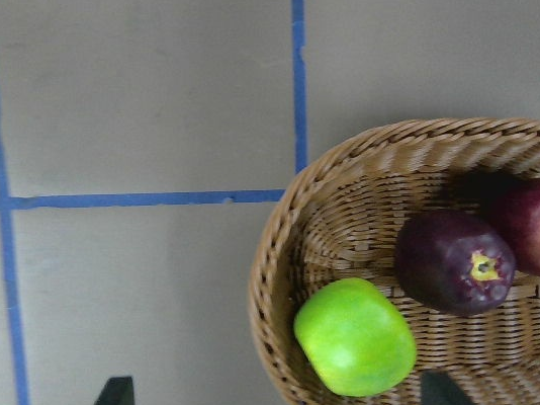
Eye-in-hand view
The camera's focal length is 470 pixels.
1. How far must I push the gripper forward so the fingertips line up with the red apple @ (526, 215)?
To be level with the red apple @ (526, 215), the gripper must still advance 18.4 cm.
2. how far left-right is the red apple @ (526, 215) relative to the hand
The horizontal offset in the image from the tool tip to the red apple @ (526, 215) is 19.4 cm to the right.
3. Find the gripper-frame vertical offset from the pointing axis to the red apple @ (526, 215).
For the arm to point straight at the red apple @ (526, 215), its up/down shift in the gripper's own frame is 3.7 cm up.
